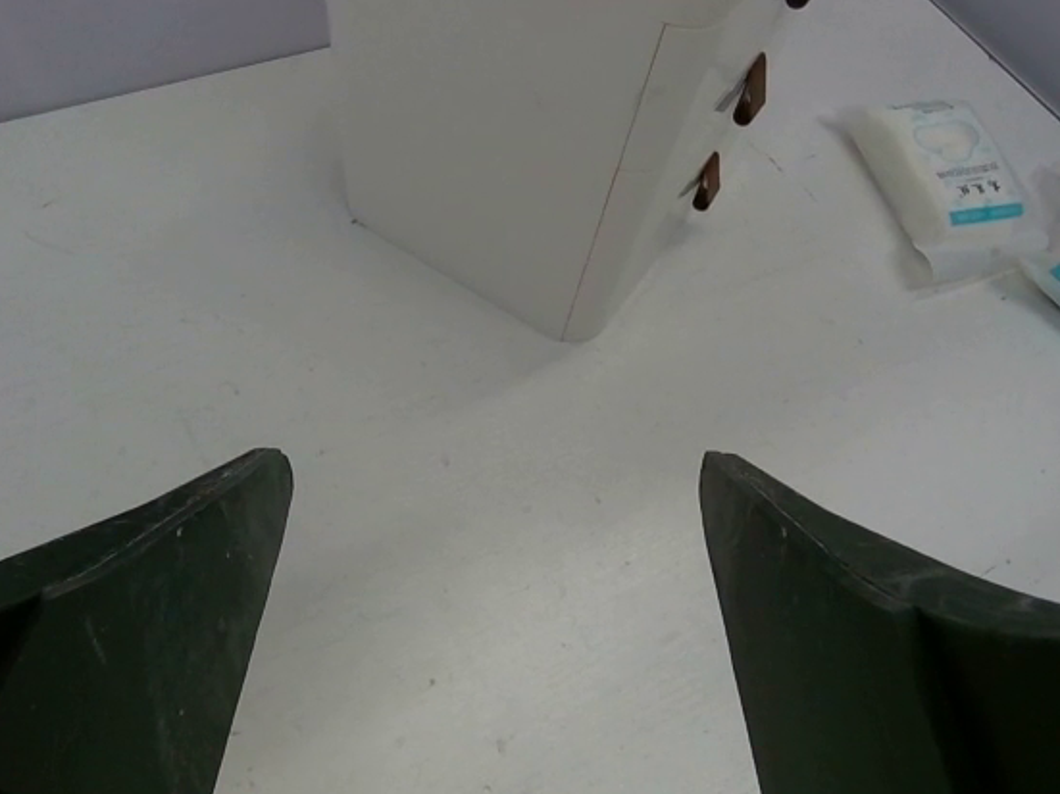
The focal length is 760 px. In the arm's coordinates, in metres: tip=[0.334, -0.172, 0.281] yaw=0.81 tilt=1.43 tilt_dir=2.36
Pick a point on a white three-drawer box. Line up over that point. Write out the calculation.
White three-drawer box: at (533, 127)
Spot straight below the gripper: (441, 691)
Error right in the picture ≈ 0.024 m
Error up in the picture ≈ 0.217 m
Picture right, in the arm's axes = (cos(yaw), sin(yaw)) = (cos(0.81), sin(0.81)) = (0.689, 0.724)
Picture up, in the arm's axes = (-sin(yaw), cos(yaw)) = (-0.724, 0.689)
Move = error right · picture right + error up · picture up = 0.024 · (0.689, 0.724) + 0.217 · (-0.724, 0.689) = (-0.141, 0.167) m
Target = tip + move = (0.334, -0.172) + (-0.141, 0.167) = (0.193, -0.005) m
Distance to move = √((-0.141)² + 0.167²) = 0.219 m
Lined up before the move (within 0.02 m)? 0.219 ≥ 0.02, so no
